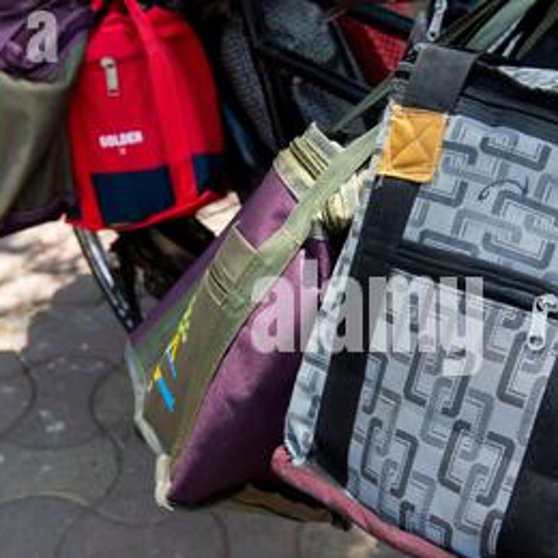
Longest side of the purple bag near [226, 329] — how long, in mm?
310 mm
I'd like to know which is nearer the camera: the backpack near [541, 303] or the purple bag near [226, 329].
the backpack
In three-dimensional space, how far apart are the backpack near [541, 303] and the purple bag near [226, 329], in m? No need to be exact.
0.27 m
